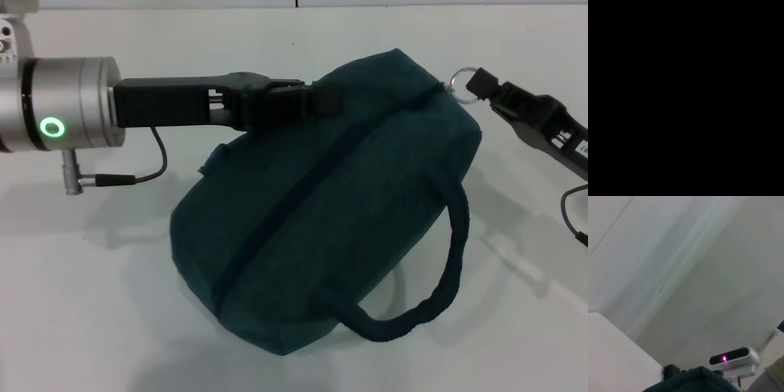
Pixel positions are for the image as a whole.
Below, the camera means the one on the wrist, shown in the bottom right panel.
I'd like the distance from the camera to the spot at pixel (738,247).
Its depth is about 162.8 centimetres.
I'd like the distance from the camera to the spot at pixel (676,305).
Its depth is about 164.2 centimetres.
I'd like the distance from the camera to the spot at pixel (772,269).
Its depth is about 162.6 centimetres.
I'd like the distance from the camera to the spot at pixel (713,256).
Its depth is about 163.5 centimetres.
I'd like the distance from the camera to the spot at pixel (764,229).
Its depth is about 162.0 centimetres.
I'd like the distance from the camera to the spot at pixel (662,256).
Its depth is about 94.7 centimetres.
